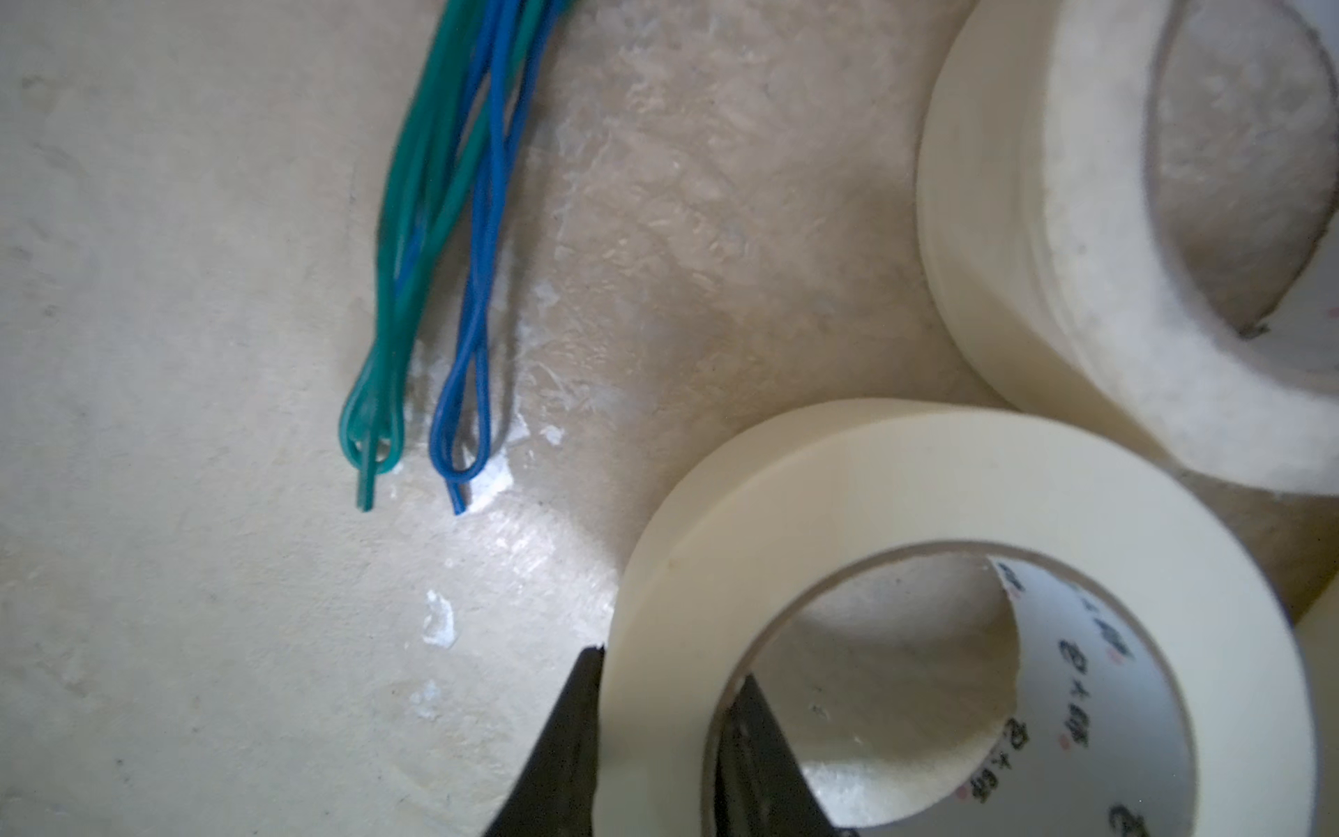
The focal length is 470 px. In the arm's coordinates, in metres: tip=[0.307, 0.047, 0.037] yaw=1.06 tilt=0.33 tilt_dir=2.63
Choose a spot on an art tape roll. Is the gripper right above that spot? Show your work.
Art tape roll: at (1155, 736)
Going straight down, the gripper lands at: (664, 676)
Offset right in the image ≈ 0.083 m
Offset up in the image ≈ 0.001 m
Image right, in the arm's axes = (cos(yaw), sin(yaw)) = (cos(1.06), sin(1.06)) = (0.489, 0.872)
Image up, in the arm's axes = (-sin(yaw), cos(yaw)) = (-0.872, 0.489)
Move = offset right × image right + offset up × image up = 0.083 × (0.489, 0.872) + 0.001 × (-0.872, 0.489) = (0.040, 0.073) m
Target = tip + move = (0.307, 0.047) + (0.040, 0.073) = (0.347, 0.120) m
Length of the move = √(0.040² + 0.073²) = 0.083 m
Lined up (within 0.02 m)? 0.083 ≥ 0.02, so no
